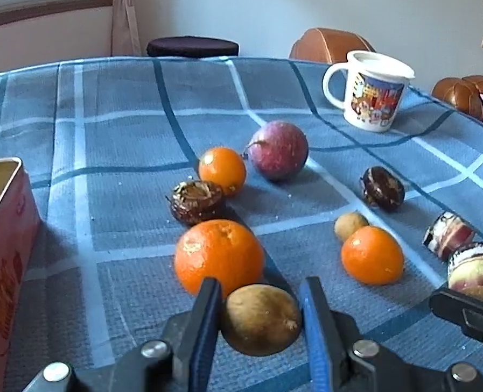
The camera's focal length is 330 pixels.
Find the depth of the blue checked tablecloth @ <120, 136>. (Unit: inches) around 12.3 in
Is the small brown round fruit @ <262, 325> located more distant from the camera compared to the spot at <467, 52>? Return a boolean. false
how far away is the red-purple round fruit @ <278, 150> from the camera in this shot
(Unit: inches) around 10.2 in
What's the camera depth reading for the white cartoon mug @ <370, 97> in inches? around 15.8 in
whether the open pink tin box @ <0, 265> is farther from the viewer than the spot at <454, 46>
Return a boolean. false
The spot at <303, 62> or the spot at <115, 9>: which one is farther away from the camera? the spot at <115, 9>
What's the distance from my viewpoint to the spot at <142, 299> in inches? around 6.4 in
